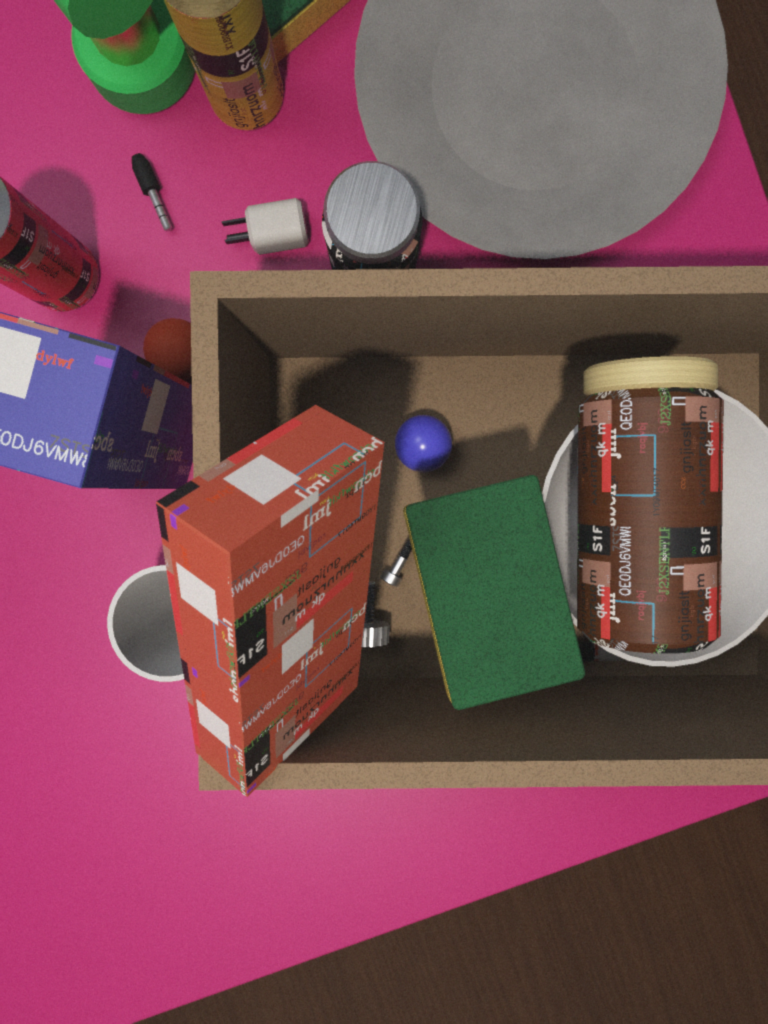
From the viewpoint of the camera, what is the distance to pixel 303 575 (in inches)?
11.71

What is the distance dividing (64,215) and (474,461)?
0.345 metres

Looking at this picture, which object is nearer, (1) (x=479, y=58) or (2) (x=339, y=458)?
(2) (x=339, y=458)

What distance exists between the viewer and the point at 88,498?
0.539m

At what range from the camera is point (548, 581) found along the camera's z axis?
15.80 inches

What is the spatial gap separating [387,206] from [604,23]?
0.811 feet

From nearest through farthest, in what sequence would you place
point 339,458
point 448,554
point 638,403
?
point 339,458
point 638,403
point 448,554

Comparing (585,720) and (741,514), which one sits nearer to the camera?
(585,720)

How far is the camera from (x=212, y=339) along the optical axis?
36.7cm

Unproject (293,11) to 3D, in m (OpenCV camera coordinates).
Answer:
(-0.060, -0.333, 0.493)

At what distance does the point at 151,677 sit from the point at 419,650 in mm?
191

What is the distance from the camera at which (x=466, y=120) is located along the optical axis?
527 mm

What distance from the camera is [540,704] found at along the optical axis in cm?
47.1

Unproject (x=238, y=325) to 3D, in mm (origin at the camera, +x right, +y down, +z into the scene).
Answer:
(-83, -106, 420)

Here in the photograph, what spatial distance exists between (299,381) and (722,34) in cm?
37.6

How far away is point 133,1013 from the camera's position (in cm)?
55.1

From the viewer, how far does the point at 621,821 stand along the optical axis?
1.794 ft
